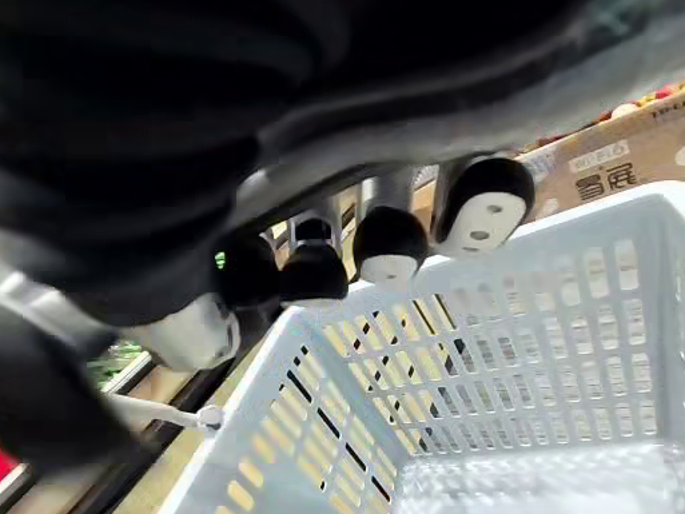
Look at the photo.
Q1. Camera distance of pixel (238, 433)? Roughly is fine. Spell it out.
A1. twenty-three centimetres

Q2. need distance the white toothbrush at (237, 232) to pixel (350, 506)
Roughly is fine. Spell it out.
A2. not found

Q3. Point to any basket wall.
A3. (496, 353)

